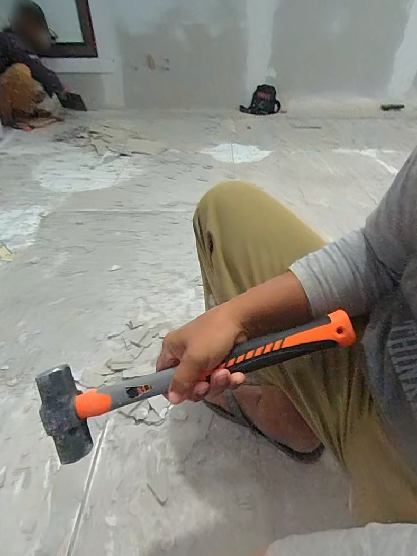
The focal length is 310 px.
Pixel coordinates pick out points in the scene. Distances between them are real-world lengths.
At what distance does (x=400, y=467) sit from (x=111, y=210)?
124.8cm

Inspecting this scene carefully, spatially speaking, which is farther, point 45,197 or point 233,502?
point 45,197

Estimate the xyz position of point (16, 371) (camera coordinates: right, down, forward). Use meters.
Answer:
(-0.426, 0.207, 0.683)

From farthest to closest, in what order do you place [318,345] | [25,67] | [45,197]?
[25,67]
[45,197]
[318,345]

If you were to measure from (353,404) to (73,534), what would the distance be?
468 millimetres

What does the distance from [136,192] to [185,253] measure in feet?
1.828

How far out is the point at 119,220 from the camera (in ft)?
4.030

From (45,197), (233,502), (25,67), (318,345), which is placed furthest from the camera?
(25,67)

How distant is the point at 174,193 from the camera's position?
57.80 inches

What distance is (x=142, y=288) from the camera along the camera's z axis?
913 millimetres

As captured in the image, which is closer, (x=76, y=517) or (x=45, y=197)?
(x=76, y=517)

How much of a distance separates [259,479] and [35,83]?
274.8cm

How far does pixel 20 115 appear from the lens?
2.166 meters

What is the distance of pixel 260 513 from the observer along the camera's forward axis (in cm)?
49.7

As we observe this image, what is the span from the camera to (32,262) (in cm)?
100.7

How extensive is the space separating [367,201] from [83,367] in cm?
149.7

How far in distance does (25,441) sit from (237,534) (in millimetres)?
411

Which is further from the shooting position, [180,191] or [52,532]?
[180,191]

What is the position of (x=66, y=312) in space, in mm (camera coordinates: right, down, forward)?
(-381, 92, 826)

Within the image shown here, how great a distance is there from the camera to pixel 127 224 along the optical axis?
1190mm

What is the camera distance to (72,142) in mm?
1984

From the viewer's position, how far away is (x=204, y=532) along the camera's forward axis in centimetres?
48.0

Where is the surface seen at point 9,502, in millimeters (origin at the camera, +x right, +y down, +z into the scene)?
(-327, 368, 507)
